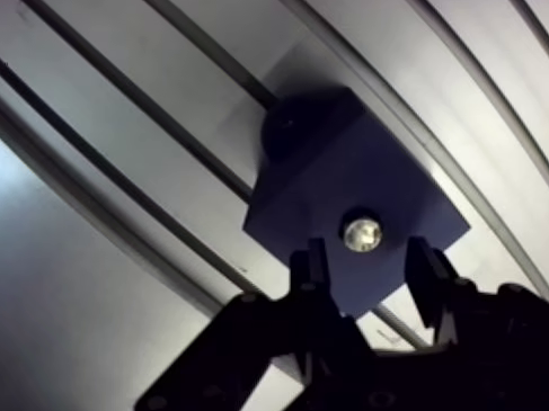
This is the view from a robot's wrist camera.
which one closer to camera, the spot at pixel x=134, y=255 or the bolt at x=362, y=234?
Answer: the bolt at x=362, y=234
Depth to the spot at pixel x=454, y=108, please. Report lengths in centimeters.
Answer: 23.0 cm
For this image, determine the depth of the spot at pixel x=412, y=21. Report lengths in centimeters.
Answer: 21.3 cm
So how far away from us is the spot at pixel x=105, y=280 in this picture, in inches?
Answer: 11.1 in
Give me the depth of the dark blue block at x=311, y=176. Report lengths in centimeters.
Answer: 17.8 cm
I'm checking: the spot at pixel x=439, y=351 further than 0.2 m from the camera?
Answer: nope
